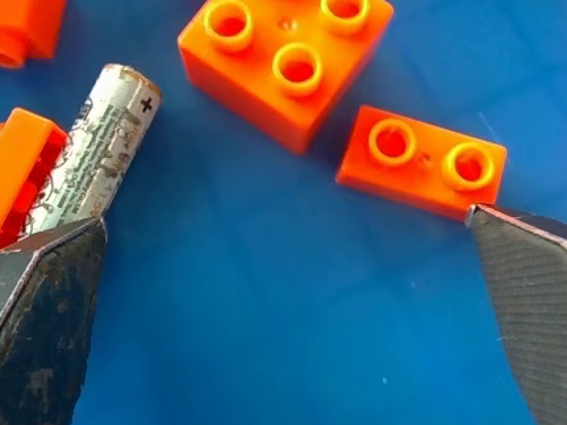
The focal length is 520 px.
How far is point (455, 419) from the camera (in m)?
0.105
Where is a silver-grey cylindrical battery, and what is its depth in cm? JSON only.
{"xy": [100, 146], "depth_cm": 10.7}
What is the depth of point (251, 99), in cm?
10.4
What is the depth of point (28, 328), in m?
0.066
